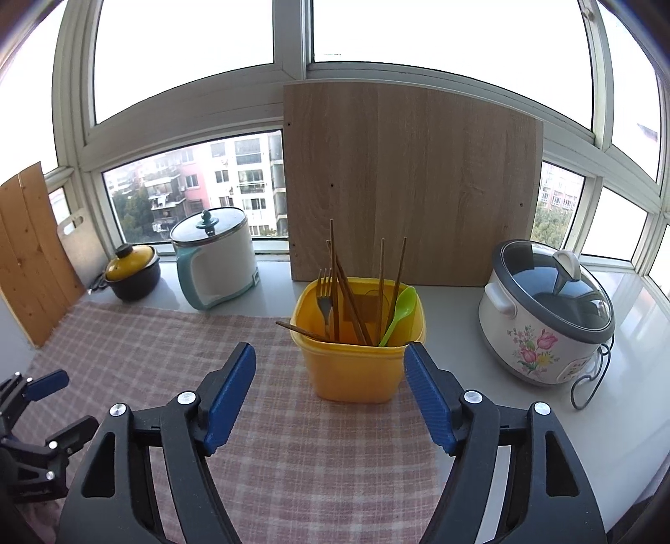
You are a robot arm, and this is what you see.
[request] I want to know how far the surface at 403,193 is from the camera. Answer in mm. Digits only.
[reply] 454
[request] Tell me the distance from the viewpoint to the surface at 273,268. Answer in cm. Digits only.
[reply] 60.4
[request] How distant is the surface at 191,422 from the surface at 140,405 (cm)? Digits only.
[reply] 38.4
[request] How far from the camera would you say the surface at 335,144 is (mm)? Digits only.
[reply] 422
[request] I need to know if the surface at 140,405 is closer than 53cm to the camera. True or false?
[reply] True.
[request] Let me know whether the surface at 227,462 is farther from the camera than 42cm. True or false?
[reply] False.
